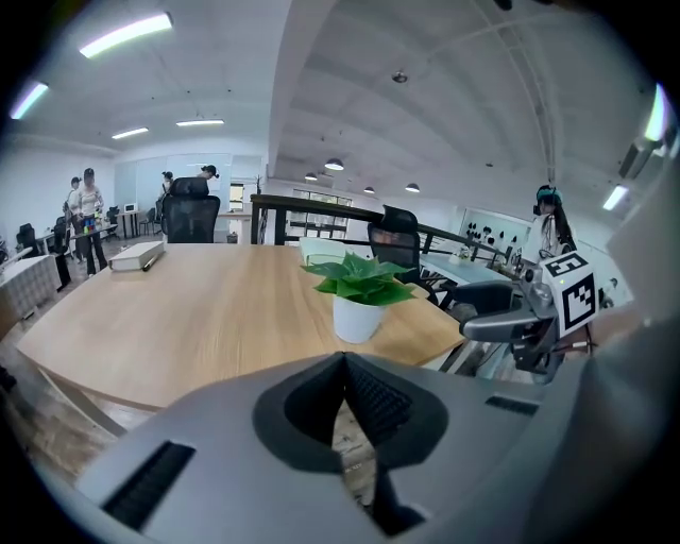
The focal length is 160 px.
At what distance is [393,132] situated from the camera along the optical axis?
3.461 metres

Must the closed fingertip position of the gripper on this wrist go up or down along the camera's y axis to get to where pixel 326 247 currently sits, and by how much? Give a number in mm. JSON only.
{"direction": "up", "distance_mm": 170}

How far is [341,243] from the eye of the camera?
2.781 ft

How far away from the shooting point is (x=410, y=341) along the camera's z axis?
304mm

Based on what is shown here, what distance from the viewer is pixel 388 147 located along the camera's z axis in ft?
14.038

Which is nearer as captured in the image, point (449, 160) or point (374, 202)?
point (449, 160)

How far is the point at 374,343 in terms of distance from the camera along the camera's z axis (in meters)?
0.288

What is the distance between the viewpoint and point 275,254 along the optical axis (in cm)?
68.3

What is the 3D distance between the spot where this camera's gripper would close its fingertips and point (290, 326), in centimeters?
21.6

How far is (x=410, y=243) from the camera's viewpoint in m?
1.137

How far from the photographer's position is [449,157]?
3858mm

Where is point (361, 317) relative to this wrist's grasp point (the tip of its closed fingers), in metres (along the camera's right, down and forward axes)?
(0.027, 0.015, 0.134)

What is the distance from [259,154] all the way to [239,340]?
5607 millimetres

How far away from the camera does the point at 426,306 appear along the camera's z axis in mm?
465

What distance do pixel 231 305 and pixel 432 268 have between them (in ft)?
4.368

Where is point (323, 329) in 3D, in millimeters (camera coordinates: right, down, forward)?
(-31, 111, 304)

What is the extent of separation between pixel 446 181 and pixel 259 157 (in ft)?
21.044

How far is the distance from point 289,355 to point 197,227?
152.0 cm

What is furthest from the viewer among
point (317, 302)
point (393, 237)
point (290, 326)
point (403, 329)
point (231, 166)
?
point (231, 166)

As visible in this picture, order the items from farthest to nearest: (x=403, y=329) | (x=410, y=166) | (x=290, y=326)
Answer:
(x=410, y=166) > (x=403, y=329) > (x=290, y=326)

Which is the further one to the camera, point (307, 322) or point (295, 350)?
point (307, 322)

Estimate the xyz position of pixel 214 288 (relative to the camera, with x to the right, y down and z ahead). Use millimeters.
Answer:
(-327, 39, 356)

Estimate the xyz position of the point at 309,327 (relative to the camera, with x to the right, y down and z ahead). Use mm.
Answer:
(-58, 107, 303)

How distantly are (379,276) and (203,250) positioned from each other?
0.762 meters

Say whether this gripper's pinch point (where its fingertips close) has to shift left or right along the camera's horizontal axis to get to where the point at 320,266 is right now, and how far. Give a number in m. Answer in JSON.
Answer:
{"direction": "left", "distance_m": 0.041}

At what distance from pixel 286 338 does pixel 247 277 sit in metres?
0.275
